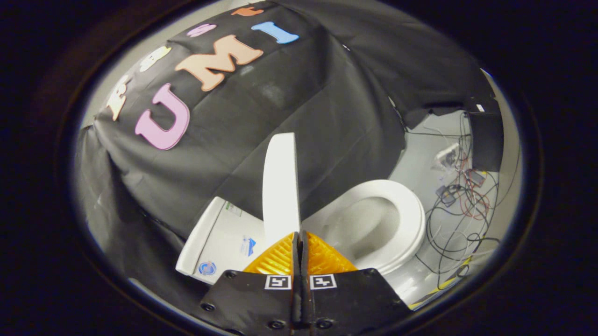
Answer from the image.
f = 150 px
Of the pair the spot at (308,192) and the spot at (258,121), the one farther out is the spot at (308,192).
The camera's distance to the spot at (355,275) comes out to 6.3 centimetres.
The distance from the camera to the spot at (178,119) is 45.1 centimetres.
